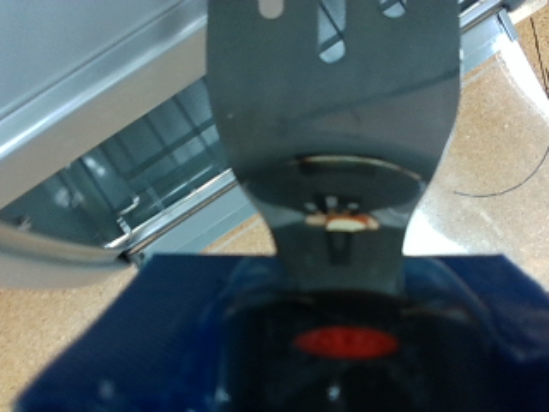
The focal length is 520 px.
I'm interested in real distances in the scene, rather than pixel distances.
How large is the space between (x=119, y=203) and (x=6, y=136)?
0.12 metres

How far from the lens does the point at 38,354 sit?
40.1 centimetres

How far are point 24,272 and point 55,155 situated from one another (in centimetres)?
7.0

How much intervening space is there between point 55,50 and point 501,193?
348 mm

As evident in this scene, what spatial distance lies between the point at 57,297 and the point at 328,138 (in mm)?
360

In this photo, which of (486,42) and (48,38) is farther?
(486,42)

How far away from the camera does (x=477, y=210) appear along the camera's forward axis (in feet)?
1.34

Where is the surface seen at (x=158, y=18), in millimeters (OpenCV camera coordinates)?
(-38, -57, 161)

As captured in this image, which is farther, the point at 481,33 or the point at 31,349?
the point at 31,349

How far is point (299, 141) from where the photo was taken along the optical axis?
0.336 ft

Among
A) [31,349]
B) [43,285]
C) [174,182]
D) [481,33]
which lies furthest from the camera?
[31,349]

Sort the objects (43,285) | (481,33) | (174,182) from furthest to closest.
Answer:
(481,33) → (174,182) → (43,285)

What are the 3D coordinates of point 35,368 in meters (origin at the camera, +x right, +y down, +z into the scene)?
(-0.188, 0.124, 0.401)

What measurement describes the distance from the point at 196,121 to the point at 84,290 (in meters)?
0.20

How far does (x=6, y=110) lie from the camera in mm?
161

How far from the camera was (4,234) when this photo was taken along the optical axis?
19.5 cm

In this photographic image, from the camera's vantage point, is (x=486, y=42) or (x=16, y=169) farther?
(x=486, y=42)

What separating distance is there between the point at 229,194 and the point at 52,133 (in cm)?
17.4

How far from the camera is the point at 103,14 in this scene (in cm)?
16.0

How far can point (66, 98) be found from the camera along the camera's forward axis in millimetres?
161

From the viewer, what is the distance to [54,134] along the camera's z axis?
166mm

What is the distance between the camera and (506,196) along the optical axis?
41.0 cm

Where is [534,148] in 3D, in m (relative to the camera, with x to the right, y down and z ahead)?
(0.196, -0.044, 0.412)
